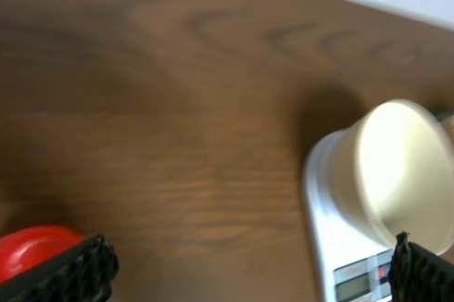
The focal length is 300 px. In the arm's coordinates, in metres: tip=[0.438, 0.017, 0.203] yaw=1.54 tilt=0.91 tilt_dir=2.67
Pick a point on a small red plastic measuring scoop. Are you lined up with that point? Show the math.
Small red plastic measuring scoop: at (29, 247)
Where the gripper would land if it went straight down: (140, 254)
Offset right in the image ≈ -0.080 m
Offset up in the image ≈ 0.004 m
Image right, in the arm's axes = (cos(yaw), sin(yaw)) = (cos(1.54), sin(1.54)) = (0.031, 1.000)
Image up, in the arm's axes = (-sin(yaw), cos(yaw)) = (-1.000, 0.031)
Move = offset right · image right + offset up · image up = -0.080 · (0.031, 1.000) + 0.004 · (-1.000, 0.031) = (-0.006, -0.080) m
Goal = tip + move = (0.438, 0.017) + (-0.006, -0.080) = (0.432, -0.063) m
Distance to move = √((-0.006)² + (-0.080)²) = 0.080 m
Lined up (within 0.02 m)? 0.080 ≥ 0.02, so no
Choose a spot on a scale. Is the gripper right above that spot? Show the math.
Scale: at (355, 258)
Where the gripper would land if it went straight down: (140, 254)
Offset right in the image ≈ 0.245 m
Offset up in the image ≈ 0.000 m
Image right, in the arm's axes = (cos(yaw), sin(yaw)) = (cos(1.54), sin(1.54)) = (0.031, 1.000)
Image up, in the arm's axes = (-sin(yaw), cos(yaw)) = (-1.000, 0.031)
Move = offset right · image right + offset up · image up = 0.245 · (0.031, 1.000) + 0.000 · (-1.000, 0.031) = (0.008, 0.245) m
Goal = tip + move = (0.438, 0.017) + (0.008, 0.245) = (0.446, 0.262) m
Distance to move = √(0.008² + 0.245²) = 0.245 m
Lined up (within 0.02 m)? 0.245 ≥ 0.02, so no
